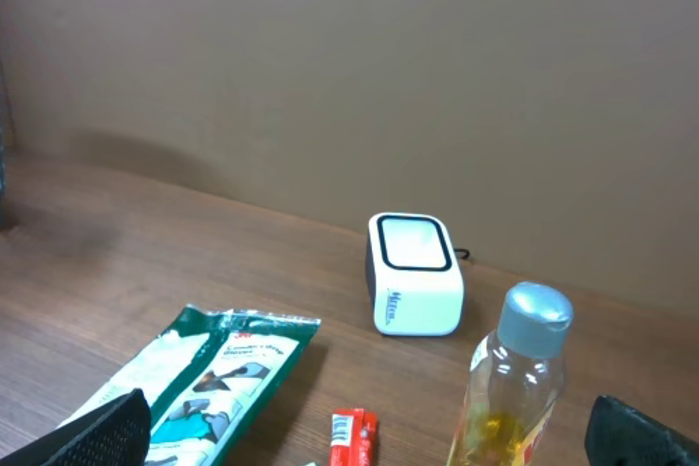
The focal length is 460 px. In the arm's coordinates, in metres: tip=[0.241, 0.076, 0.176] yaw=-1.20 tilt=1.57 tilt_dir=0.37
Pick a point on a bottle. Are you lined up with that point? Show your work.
Bottle: at (515, 389)
Going straight down, the gripper lands: below the image
Offset right in the image ≈ 0.075 m
Offset up in the image ≈ 0.091 m
Image right, in the arm's axes = (cos(yaw), sin(yaw)) = (cos(-1.20), sin(-1.20)) = (0.362, -0.932)
Image up, in the arm's axes = (-sin(yaw), cos(yaw)) = (0.932, 0.362)
Move = offset right × image right + offset up × image up = 0.075 × (0.362, -0.932) + 0.091 × (0.932, 0.362) = (0.112, -0.037) m
Target = tip + move = (0.241, 0.076) + (0.112, -0.037) = (0.353, 0.039) m
Distance to move = √(0.112² + (-0.037)²) = 0.118 m
Lined up (within 0.02 m)? 0.118 ≥ 0.02, so no
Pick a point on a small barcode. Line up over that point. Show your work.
Small barcode: at (343, 420)
Going straight down, the gripper lands: below the image
Offset right in the image ≈ 0.002 m
Offset up in the image ≈ 0.176 m
Image right, in the arm's axes = (cos(yaw), sin(yaw)) = (cos(-1.20), sin(-1.20)) = (0.362, -0.932)
Image up, in the arm's axes = (-sin(yaw), cos(yaw)) = (0.932, 0.362)
Move = offset right × image right + offset up × image up = 0.002 × (0.362, -0.932) + 0.176 × (0.932, 0.362) = (0.165, 0.062) m
Target = tip + move = (0.241, 0.076) + (0.165, 0.062) = (0.406, 0.138) m
Distance to move = √(0.165² + 0.062²) = 0.176 m
Lined up before moving (within 0.02 m)? 0.176 ≥ 0.02, so no
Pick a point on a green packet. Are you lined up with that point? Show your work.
Green packet: at (210, 371)
Going straight down, the gripper lands: below the image
Offset right in the image ≈ -0.101 m
Offset up in the image ≈ 0.200 m
Image right, in the arm's axes = (cos(yaw), sin(yaw)) = (cos(-1.20), sin(-1.20)) = (0.362, -0.932)
Image up, in the arm's axes = (-sin(yaw), cos(yaw)) = (0.932, 0.362)
Move = offset right × image right + offset up × image up = -0.101 × (0.362, -0.932) + 0.200 × (0.932, 0.362) = (0.150, 0.167) m
Target = tip + move = (0.241, 0.076) + (0.150, 0.167) = (0.391, 0.243) m
Distance to move = √(0.150² + 0.167²) = 0.224 m
Lined up (within 0.02 m)? 0.224 ≥ 0.02, so no
